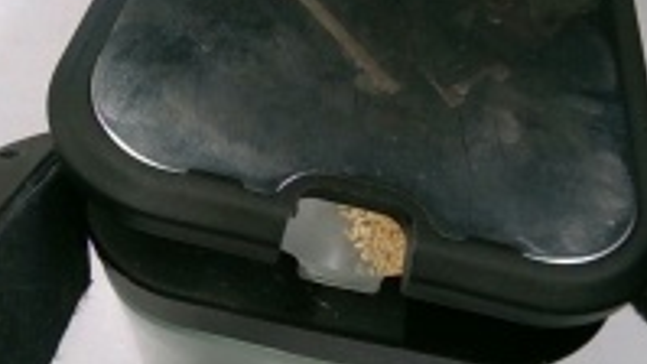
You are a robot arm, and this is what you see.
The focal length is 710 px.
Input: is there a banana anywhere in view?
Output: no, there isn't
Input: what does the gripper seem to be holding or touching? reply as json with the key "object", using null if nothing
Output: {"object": "black-rimmed container"}
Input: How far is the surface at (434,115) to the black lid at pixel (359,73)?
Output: 0.010 m or so.
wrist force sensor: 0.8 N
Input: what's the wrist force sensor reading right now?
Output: 0.8 N
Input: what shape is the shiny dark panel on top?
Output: rectangle with rounded corners
